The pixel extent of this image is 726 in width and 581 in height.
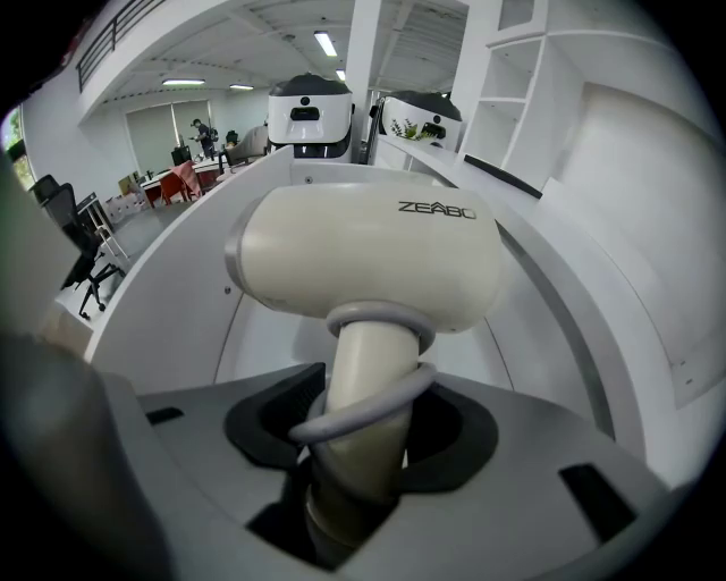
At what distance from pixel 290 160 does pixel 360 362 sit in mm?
368

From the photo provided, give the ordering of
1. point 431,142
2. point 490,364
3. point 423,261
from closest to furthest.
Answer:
point 423,261
point 490,364
point 431,142

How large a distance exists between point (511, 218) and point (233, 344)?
239 mm

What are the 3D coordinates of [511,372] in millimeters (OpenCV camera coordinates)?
(156, 92, 133)

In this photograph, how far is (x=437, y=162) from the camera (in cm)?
18.7

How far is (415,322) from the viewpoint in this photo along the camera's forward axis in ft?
0.222

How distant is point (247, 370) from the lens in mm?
114

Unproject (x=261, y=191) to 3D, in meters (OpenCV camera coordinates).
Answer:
(-0.130, -0.120, 0.185)

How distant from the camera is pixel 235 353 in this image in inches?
4.74

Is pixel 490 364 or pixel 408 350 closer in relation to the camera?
pixel 408 350

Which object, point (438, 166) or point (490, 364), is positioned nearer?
point (490, 364)

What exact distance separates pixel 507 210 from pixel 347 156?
1.227 m

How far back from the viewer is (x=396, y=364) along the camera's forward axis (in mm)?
64

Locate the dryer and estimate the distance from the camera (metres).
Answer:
(364, 262), 0.064 metres

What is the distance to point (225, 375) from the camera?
107 millimetres

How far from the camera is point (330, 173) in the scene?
29.4 cm

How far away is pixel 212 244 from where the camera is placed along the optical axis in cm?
11.1

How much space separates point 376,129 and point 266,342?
57.29 inches
